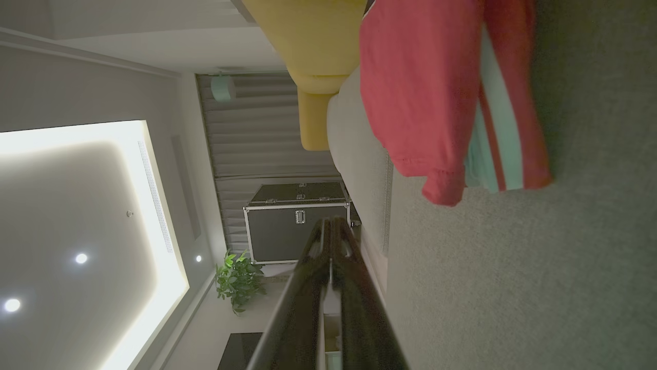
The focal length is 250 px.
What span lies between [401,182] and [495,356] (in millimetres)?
219

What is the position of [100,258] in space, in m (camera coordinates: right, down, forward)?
(-2.119, 0.490, 2.286)

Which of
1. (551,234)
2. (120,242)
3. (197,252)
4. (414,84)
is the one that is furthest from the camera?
(197,252)

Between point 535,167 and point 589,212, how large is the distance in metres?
0.028

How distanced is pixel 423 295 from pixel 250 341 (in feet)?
10.002

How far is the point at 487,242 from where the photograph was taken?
16.6 centimetres

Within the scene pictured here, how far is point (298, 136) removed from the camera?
11.832 ft

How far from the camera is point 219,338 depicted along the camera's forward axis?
2949 millimetres

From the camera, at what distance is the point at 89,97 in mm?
2013

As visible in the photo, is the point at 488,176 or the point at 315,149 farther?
the point at 315,149

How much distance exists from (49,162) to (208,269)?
272.0 centimetres

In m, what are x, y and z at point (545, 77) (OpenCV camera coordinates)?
(0.108, -0.064, 0.121)

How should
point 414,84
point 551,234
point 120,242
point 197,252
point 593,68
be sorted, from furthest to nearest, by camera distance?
point 197,252
point 120,242
point 414,84
point 551,234
point 593,68

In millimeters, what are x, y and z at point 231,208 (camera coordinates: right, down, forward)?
(-1536, 53, 3983)

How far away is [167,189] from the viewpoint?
3129 mm

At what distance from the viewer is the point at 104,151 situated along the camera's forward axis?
92.04 inches

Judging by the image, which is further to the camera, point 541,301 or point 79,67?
point 79,67

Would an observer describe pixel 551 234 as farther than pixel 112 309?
No

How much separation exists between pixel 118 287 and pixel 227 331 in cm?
126.6

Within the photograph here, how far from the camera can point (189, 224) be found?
3626mm

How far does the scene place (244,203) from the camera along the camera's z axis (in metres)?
3.945

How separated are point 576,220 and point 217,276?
3.866 m

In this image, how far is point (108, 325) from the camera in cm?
230.0
